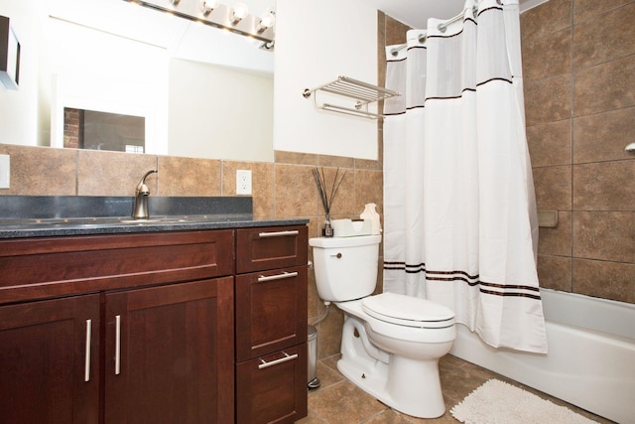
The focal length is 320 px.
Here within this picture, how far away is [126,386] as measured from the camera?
37.2 inches

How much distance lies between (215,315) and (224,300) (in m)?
0.05

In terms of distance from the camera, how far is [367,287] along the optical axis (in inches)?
70.5

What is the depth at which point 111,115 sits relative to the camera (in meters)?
1.35

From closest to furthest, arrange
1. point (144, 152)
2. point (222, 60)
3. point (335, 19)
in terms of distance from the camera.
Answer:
point (144, 152)
point (222, 60)
point (335, 19)

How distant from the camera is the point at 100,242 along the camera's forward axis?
2.97 feet

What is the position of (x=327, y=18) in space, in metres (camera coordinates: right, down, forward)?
(0.06, -1.17, 1.95)

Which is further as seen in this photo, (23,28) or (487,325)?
(487,325)

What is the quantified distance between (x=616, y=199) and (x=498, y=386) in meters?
1.23

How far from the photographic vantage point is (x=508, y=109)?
1.57 metres

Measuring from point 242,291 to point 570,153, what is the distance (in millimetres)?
2095

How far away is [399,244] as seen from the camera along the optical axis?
6.95 ft

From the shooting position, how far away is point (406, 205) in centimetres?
208

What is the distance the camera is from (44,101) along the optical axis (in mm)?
1247

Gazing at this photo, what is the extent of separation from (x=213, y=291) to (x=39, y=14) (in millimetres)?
1290

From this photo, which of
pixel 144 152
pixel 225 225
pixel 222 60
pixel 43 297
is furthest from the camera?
pixel 222 60

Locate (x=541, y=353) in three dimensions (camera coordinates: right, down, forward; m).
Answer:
(1.09, 0.69, 1.57)

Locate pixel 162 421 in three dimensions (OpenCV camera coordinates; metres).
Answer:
(-0.48, 0.65, 1.00)

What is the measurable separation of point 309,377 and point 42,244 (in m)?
1.33

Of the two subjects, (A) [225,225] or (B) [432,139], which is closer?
(A) [225,225]

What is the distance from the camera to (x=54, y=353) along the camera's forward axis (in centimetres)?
85

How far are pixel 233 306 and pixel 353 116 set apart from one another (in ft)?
4.72
